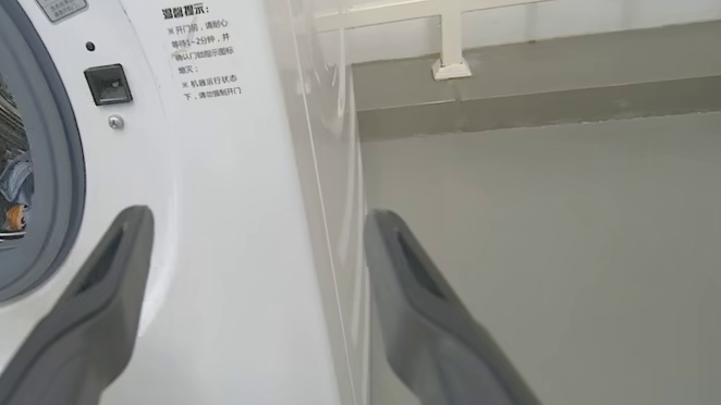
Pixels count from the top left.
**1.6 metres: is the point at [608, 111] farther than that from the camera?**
no

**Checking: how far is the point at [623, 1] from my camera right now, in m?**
1.052 metres

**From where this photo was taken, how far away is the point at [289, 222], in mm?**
278 millimetres

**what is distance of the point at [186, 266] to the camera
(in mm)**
297 millimetres

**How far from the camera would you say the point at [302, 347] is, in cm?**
32.9 centimetres

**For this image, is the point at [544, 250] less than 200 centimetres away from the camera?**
yes

